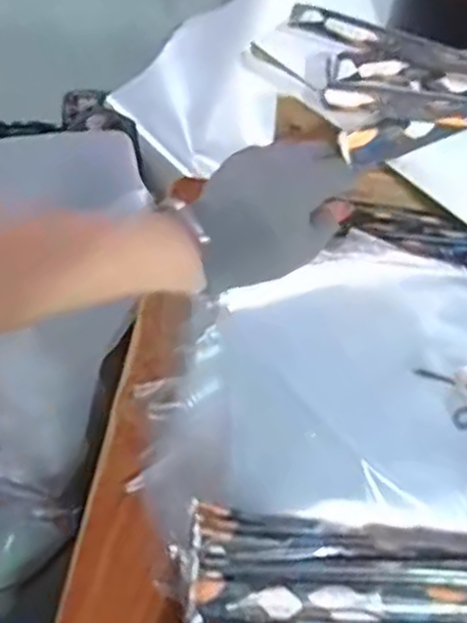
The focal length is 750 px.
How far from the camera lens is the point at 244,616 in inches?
14.76

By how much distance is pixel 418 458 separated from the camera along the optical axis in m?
0.43

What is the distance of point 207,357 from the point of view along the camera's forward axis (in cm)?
49.3

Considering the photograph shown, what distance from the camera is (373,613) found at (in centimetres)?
37.5

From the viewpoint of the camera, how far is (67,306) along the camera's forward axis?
0.40 metres

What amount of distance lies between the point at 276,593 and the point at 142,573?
0.11m

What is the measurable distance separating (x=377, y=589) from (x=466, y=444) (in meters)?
0.10

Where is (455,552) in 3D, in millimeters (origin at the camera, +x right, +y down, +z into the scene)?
(114, 123, 389)

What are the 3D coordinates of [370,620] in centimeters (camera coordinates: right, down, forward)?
(6.7, 15.0, 37.3)

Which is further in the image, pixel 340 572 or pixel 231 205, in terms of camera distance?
pixel 231 205

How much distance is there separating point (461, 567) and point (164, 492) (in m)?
0.18

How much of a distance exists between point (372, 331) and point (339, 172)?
10.3cm

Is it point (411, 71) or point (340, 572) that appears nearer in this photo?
point (340, 572)

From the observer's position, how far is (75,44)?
1.77 metres

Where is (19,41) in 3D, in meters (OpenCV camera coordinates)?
(-0.503, -0.640, 1.770)

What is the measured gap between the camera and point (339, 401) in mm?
420

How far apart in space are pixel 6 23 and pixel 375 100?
1540 millimetres

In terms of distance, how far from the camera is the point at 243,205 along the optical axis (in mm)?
449

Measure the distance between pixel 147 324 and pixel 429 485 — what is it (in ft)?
0.73

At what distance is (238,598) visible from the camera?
0.38 metres
